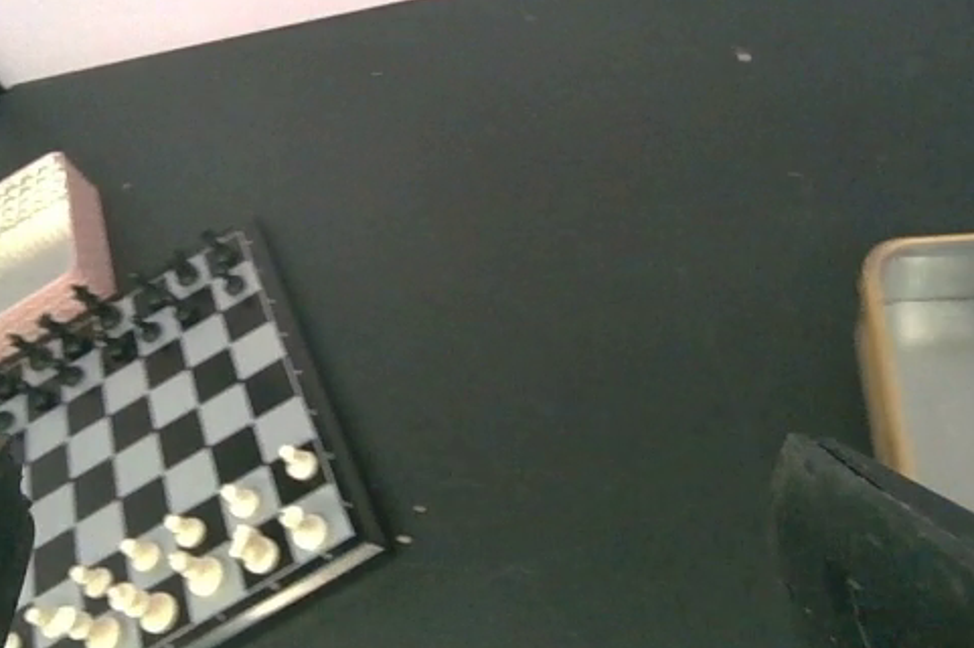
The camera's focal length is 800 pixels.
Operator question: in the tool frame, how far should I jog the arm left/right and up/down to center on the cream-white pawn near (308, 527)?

42 mm left; 260 mm down.

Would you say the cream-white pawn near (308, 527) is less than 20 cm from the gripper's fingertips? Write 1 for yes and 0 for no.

0

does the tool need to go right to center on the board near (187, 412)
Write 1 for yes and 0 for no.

0

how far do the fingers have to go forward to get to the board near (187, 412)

About 323 mm.

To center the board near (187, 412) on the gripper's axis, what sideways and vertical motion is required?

128 mm left; 263 mm down.

